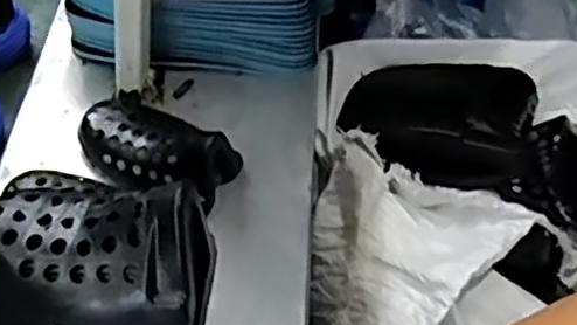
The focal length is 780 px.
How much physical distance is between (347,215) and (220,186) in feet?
0.592

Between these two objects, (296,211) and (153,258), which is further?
(296,211)

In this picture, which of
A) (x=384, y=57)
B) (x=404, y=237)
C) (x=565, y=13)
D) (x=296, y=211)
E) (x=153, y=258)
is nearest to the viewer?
(x=153, y=258)

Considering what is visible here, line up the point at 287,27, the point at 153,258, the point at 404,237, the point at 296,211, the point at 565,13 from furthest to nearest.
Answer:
the point at 565,13
the point at 404,237
the point at 287,27
the point at 296,211
the point at 153,258

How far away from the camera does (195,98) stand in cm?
64.6

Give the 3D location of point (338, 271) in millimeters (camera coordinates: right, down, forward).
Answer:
(43, 97, 715)

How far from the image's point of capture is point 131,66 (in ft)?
1.955

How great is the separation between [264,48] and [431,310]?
0.840ft

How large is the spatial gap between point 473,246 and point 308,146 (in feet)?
0.569

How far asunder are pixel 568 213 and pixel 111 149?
0.427 metres

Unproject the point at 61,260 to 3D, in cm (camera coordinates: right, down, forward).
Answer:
(-11.8, 5.1, 39.9)

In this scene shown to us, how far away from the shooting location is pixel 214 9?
25.06 inches

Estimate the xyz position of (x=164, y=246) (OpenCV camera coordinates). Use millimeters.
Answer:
(-63, 42, 394)

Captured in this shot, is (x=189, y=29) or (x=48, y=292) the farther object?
(x=189, y=29)

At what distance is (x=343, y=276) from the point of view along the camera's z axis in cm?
71.2

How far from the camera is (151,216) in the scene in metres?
0.394

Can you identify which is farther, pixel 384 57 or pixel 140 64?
pixel 384 57

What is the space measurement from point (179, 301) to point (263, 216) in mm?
199

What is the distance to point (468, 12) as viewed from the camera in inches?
43.96

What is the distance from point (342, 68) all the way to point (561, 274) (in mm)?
292

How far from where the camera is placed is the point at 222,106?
2.114 ft

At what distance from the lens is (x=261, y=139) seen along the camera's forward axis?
62.6 centimetres

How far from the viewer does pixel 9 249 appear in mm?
407
